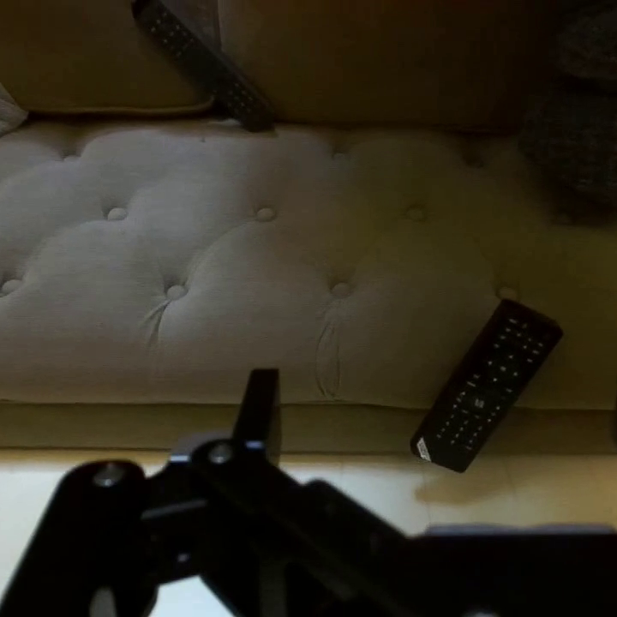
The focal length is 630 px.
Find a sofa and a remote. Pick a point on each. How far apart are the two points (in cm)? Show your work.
Sofa: at (381, 69), depth ≈ 70.0 cm
Remote: at (487, 386), depth ≈ 52.4 cm
Offset across the image ≈ 34.0 cm
Depth offset = 70.0 - 52.4 = 17.6 cm
Distance = √(offset across the image² + depth offset²) = √(34.0² + 17.6²) = 38.3 cm
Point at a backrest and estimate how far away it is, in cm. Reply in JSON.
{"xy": [112, 63], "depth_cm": 70.8}
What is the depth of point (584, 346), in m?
0.564
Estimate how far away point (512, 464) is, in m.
0.615
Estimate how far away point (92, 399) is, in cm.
57.5
